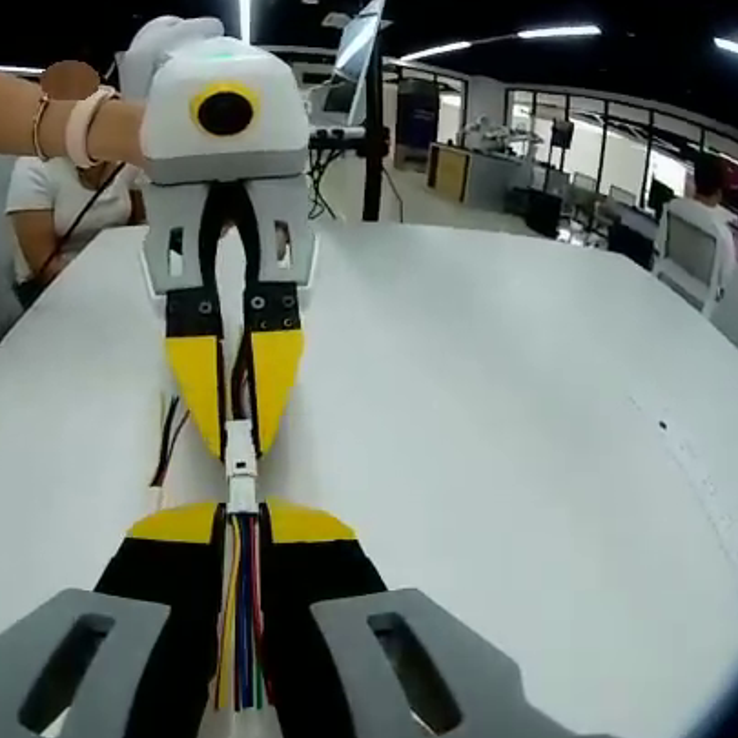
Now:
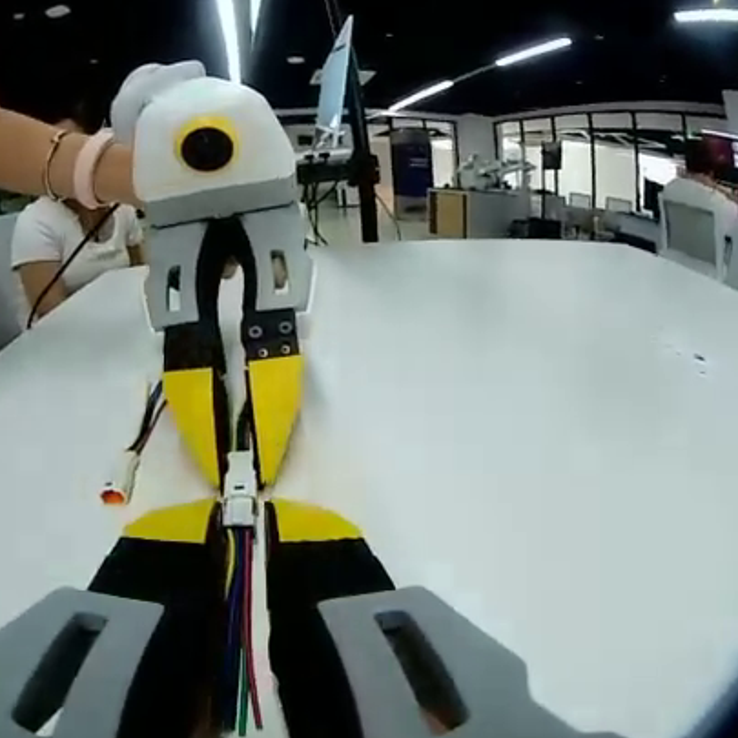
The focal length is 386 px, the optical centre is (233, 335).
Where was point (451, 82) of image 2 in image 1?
[468, 43]
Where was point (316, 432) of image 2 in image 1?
[310, 463]
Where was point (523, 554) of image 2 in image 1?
[459, 597]
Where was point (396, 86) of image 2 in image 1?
[411, 39]
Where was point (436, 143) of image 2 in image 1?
[444, 97]
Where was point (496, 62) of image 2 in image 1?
[519, 34]
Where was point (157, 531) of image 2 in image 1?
on the gripper
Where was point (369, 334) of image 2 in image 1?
[364, 349]
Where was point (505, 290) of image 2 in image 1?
[499, 304]
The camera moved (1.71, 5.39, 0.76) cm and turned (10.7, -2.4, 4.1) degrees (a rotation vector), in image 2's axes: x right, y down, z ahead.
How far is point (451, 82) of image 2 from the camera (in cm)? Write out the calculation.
Match in image 1: (468, 43)
Lens distortion: too large to triangulate
Estimated depth ~ 400.5 cm
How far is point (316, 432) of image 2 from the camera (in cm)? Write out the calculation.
Match in image 1: (310, 463)
Lens distortion: too large to triangulate
Estimated depth ~ 16.5 cm
